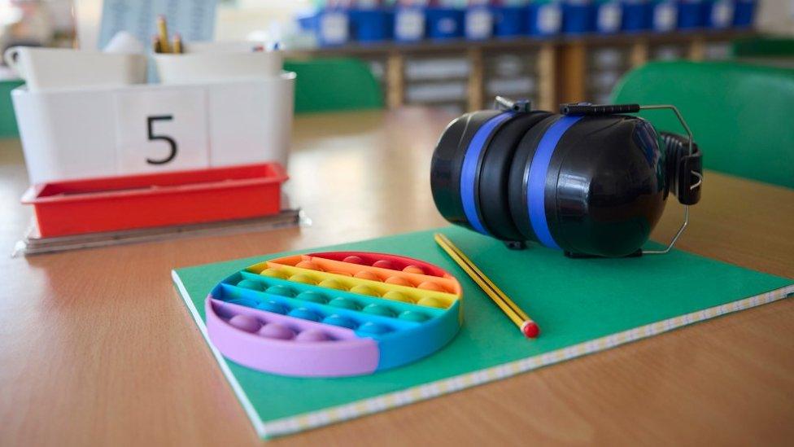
Given the red plastic tray @ (156, 199) and the ear defender cushion @ (523, 173), return the one closer to the camera.
a: the ear defender cushion
b: the red plastic tray
=> a
Judging by depth only, is the point at (442, 168) nearer to the viewer than the rainbow pop-it fidget toy @ (334, 313)?
a: Yes
b: No
=> b
The point at (105, 182) nearer to the lens than the point at (516, 124)?
a: Yes
b: No
=> b
Need depth of the point at (601, 149) from the camera.
a: 59.5 centimetres
b: 105.2 centimetres
=> a
